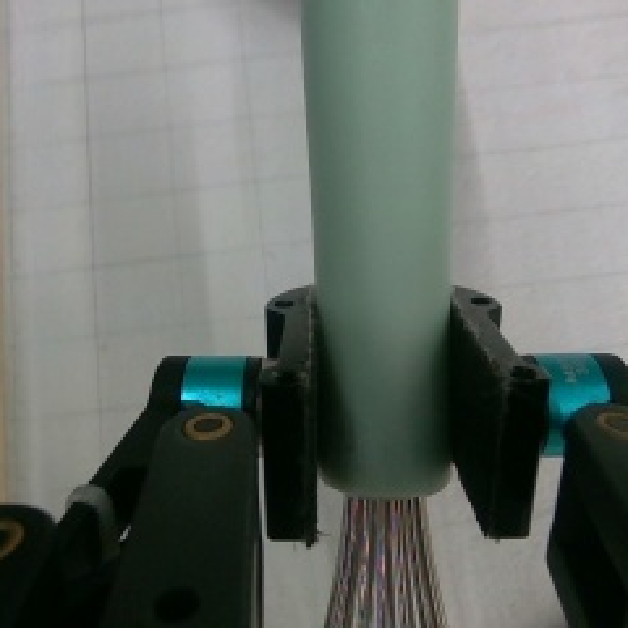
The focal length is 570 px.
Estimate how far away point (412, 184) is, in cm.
8.4
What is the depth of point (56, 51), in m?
0.17
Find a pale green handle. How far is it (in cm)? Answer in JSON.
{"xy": [378, 43], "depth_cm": 8.0}
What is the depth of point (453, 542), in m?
0.14
